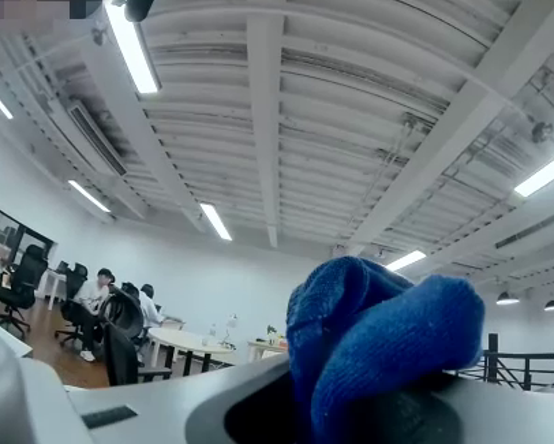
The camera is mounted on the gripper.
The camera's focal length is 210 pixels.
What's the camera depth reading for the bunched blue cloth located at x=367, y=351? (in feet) 0.2 ft.
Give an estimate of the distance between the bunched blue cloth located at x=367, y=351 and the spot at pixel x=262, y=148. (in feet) 7.2 ft.
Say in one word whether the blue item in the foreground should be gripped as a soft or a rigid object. Soft
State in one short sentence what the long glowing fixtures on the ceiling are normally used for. They are used to light up the room.
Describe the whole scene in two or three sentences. A bunched blue cloth fills the foreground above a pale surface with a dark area under it. Behind it is an office-like room with white walls, desks, dark office chairs and people seated on the left. Overhead is a white ceiling with beams and long lights.
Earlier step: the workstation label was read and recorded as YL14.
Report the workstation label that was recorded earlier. YL14
